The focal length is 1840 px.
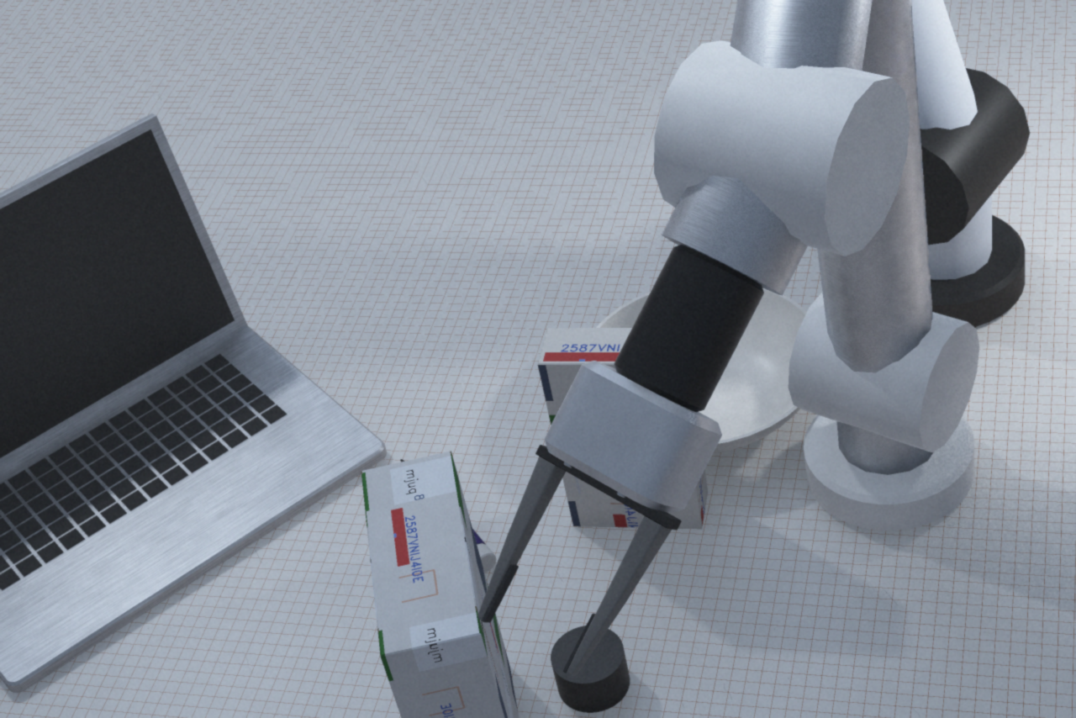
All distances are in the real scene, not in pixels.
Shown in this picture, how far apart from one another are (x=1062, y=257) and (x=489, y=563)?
1.794 ft

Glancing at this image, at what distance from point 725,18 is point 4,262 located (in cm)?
78.8

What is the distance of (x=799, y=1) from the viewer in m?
0.95

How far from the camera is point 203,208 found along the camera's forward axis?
1.77 meters

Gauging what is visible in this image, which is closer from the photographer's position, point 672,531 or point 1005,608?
point 1005,608

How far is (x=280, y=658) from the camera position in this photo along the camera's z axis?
132.7 centimetres

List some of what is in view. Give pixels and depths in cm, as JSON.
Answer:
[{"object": "laptop", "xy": [135, 405], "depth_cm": 154.8}, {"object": "cap", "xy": [596, 675], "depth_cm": 122.7}]

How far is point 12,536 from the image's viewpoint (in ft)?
4.76

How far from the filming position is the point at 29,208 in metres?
1.47

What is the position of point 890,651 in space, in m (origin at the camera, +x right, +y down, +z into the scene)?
(0.238, 0.197, 1.242)

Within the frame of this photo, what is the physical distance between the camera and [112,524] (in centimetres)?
144.5

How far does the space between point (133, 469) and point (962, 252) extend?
68.5 centimetres

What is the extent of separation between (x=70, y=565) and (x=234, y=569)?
13.0cm

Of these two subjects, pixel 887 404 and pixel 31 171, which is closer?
pixel 887 404

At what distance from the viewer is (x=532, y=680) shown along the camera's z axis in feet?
4.18

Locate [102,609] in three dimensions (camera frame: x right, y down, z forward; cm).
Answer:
(-32.5, 18.7, 137.7)

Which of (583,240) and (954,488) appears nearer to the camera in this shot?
(954,488)

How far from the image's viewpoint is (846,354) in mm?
1253
